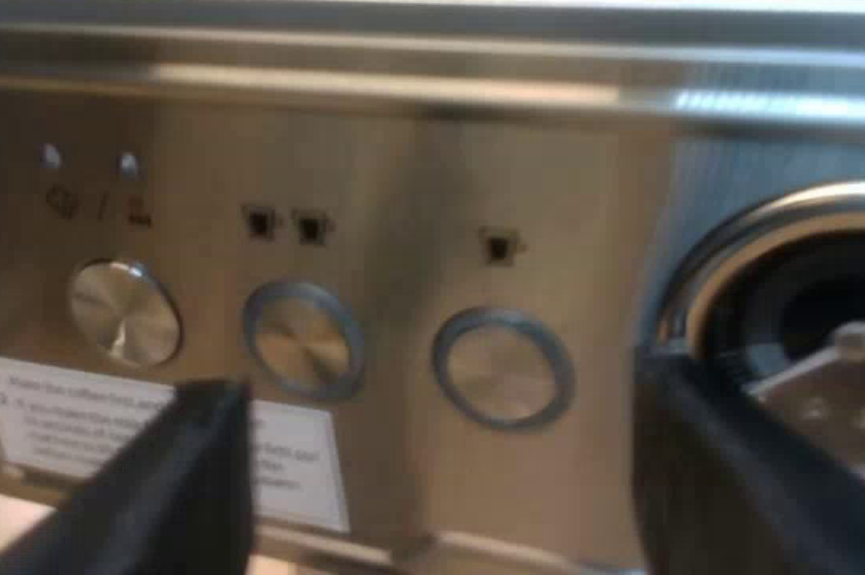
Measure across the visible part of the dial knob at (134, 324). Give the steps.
Actual span ≈ 1.9 cm
Edge pixels: (85, 267), (165, 361)
Span in pixels = √((165 − 85)² + (361 − 267)²) = 123 px
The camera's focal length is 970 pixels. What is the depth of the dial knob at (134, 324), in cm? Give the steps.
Depth = focal length × actual span / span in pixels = 970 × 1.9 / 123 = 15.0 cm
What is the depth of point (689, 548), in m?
0.111
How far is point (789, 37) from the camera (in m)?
0.101
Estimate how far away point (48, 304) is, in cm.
15.3
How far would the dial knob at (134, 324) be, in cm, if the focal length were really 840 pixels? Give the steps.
Depth = focal length × actual span / span in pixels = 840 × 1.9 / 123 = 13.0 cm
